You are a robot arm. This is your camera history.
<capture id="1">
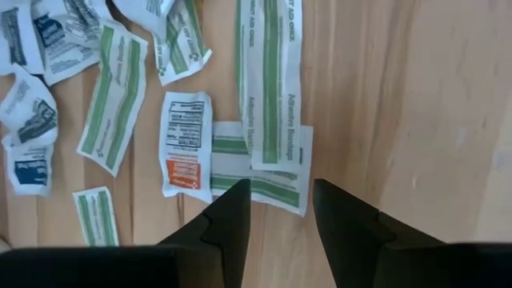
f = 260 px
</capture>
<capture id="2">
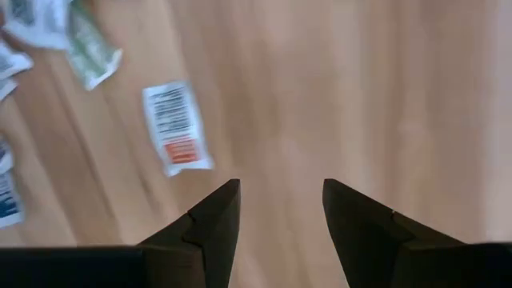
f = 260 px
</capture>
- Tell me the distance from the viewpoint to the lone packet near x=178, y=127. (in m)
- About 0.168 meters.
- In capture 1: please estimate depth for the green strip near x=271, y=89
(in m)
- The camera is 0.124 meters from the green strip near x=271, y=89.
